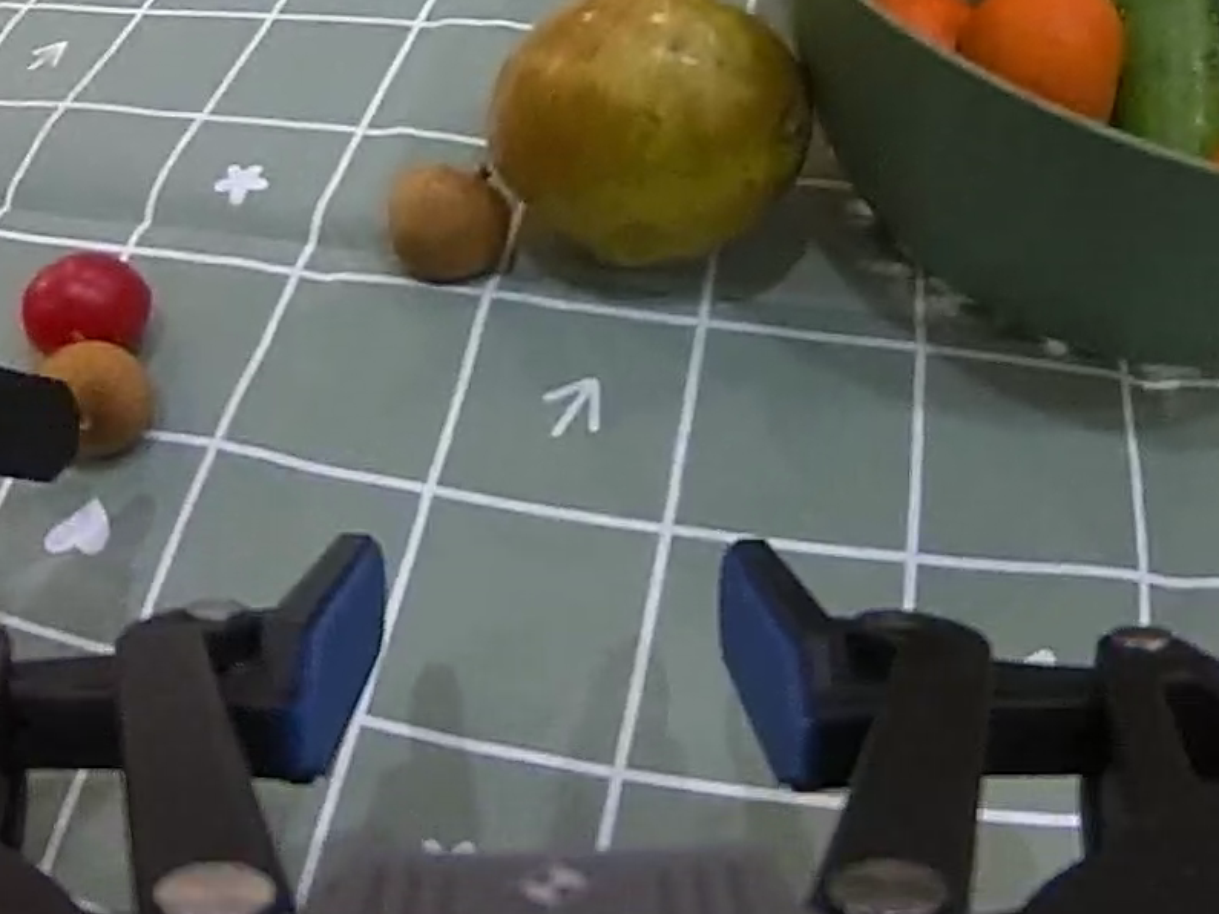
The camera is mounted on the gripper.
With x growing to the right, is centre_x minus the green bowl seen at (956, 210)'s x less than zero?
yes

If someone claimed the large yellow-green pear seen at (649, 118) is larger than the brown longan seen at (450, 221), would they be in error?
no

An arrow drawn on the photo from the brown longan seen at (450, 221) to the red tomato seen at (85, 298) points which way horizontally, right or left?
left

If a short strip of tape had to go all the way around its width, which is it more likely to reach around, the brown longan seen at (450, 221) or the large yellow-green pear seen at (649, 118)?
the brown longan

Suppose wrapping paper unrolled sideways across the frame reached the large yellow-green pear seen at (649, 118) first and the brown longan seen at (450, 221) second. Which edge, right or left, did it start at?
right

